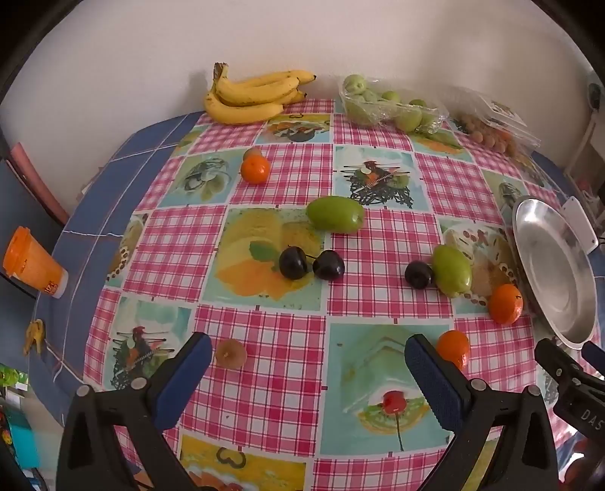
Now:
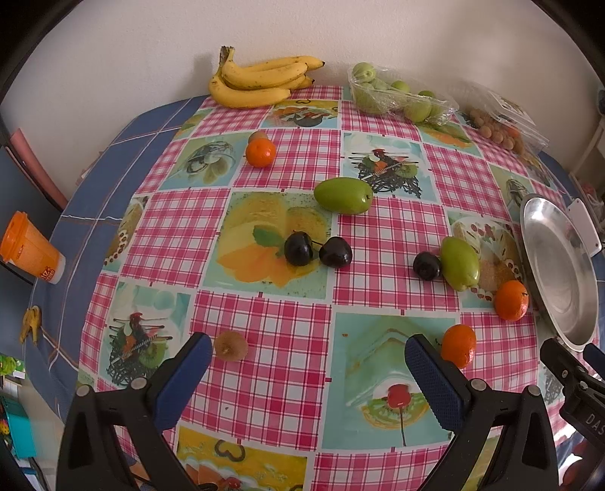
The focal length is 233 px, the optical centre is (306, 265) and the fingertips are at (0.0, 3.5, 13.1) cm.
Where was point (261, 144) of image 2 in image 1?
[255, 161]
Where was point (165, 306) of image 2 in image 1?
[167, 320]
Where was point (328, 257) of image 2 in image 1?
[322, 270]
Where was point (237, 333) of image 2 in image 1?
[236, 343]
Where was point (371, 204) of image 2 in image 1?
[363, 217]
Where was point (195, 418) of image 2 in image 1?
[197, 427]
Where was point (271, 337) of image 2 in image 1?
[268, 348]
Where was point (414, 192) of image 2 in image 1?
[406, 202]
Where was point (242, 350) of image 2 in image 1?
[241, 358]
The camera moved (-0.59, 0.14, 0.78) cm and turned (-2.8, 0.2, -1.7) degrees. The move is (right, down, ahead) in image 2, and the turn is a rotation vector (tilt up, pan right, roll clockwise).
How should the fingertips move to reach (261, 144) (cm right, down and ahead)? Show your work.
Same point in image 1: (255, 161)
Lens distortion: too large to triangulate
Depth by eye ≈ 23.9 cm
Right of the camera ≈ -5.2 cm
Down from the camera ≈ -14.0 cm
From the fingertips = (right, down, depth) − fingertips = (-5.2, -14.0, 23.9) − (0.0, 3.5, 13.1) = (-5.2, -17.5, 10.8) cm
Between the fingers? no
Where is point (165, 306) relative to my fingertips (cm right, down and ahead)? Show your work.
Same point in image 1: (167, 320)
Lens distortion: too large to triangulate
Depth by eye ≈ 19.2 cm
Right of the camera ≈ -13.6 cm
Down from the camera ≈ 3.9 cm
From the fingertips = (right, down, depth) − fingertips = (-13.6, 3.9, 19.2) − (0.0, 3.5, 13.1) = (-13.6, 0.4, 6.1) cm
Between the fingers? no
